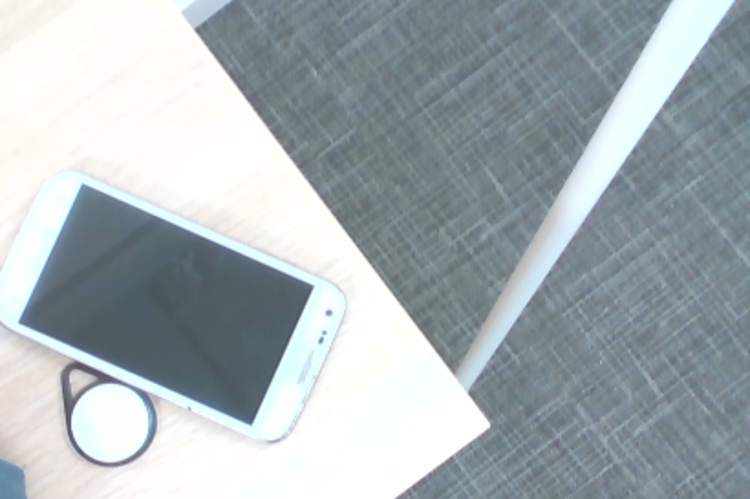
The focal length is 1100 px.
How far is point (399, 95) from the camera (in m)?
1.268
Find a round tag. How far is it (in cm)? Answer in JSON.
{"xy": [110, 423], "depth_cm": 43.3}
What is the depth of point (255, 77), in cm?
127.3
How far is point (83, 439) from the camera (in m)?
0.433
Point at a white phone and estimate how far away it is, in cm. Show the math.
Pixel: (169, 302)
Edge pixels: (16, 239), (319, 372)
Apparent size = √((319 - 16)² + (372 - 239)²) = 331 px
Real size ≈ 12.7 cm
Depth = focal length · real size / apparent size = 1100 · 12.7 / 331 = 42.2 cm
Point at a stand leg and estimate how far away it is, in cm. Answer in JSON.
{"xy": [611, 143], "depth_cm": 65.1}
